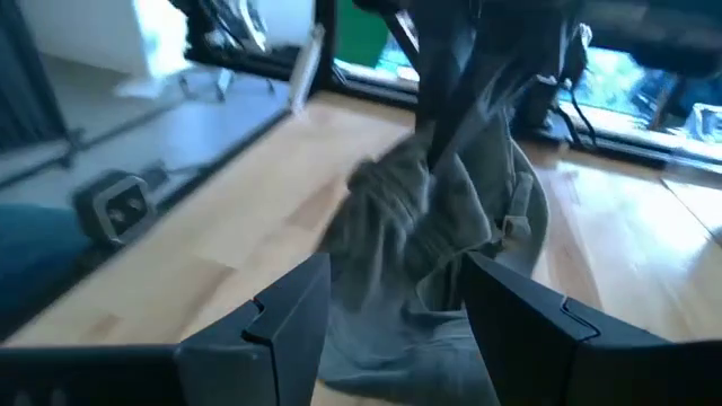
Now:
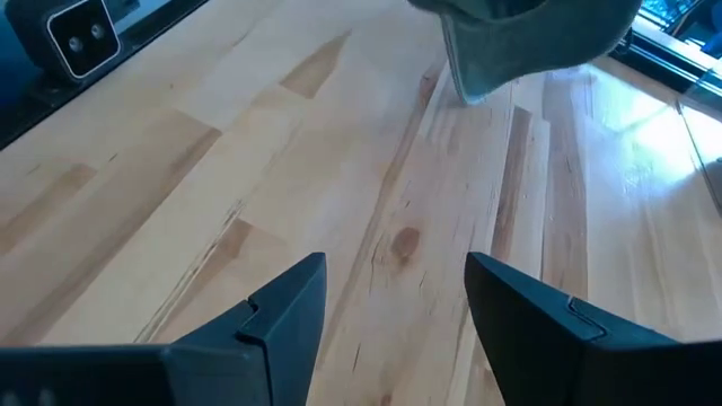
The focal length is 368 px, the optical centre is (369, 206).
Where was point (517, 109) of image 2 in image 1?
hidden
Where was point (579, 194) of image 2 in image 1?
[586, 277]
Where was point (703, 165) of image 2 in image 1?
[711, 233]
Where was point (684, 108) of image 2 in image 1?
[669, 183]
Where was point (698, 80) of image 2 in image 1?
[673, 157]
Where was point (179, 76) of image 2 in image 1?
[199, 228]
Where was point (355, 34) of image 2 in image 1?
[348, 173]
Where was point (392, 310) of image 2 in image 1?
out of view
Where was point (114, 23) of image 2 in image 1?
[147, 195]
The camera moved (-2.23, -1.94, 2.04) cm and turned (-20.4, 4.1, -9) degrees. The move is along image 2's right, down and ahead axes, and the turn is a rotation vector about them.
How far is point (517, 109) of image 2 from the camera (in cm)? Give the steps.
Same point in image 1: hidden, so can't triangulate
Depth ≈ 39.0 cm
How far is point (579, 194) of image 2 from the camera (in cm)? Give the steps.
Same point in image 1: (586, 277)
Lens distortion: small
Corrected for the turn = (586, 277) rotated by (20.4, -4.1, 9) degrees = (545, 174)
Parallax in x = 545 - 579 = -34 px
Pixels from centre = 545 - 369 = 176 px
Depth = (focal length * move right - pixels from centre * move ahead) / parallax = (368 * (-2.23) - 176 * 2.04) / (-34) = (-820.64 - 359.04) / (-34) = -1179.68 / (-34) = 34.7 cm
